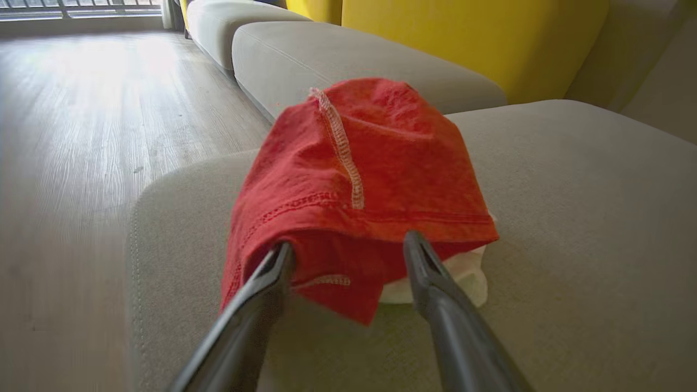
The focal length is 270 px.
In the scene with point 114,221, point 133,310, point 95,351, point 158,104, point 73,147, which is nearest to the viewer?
point 133,310

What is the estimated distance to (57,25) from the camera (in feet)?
7.283

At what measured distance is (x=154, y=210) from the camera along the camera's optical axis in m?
0.250

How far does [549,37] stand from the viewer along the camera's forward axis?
722 millimetres

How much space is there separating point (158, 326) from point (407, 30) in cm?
115.5

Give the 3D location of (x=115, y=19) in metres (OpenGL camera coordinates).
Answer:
(-2.183, 1.650, -2.417)

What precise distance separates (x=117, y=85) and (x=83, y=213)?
3.537ft

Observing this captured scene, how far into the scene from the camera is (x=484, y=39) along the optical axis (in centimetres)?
80.7

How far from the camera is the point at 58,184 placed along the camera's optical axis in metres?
0.779

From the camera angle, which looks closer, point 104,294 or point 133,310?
point 133,310

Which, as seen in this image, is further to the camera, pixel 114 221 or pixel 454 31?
pixel 454 31

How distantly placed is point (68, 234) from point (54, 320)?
0.249 m

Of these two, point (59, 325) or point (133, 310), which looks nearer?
point (133, 310)

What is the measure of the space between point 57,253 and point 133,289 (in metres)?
0.663

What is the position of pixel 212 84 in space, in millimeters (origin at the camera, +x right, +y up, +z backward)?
(-747, 613, -1474)

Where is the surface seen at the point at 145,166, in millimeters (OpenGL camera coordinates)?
(-666, 92, -872)

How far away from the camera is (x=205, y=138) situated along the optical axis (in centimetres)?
103.2

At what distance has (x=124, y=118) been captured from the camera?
44.19 inches

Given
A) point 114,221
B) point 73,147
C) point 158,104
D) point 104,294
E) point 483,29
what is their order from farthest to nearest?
point 158,104 → point 73,147 → point 483,29 → point 114,221 → point 104,294

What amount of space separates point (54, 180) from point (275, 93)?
734 millimetres

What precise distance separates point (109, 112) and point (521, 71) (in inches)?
63.11

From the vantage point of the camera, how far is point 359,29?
120.5 centimetres

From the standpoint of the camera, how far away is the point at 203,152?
956 millimetres
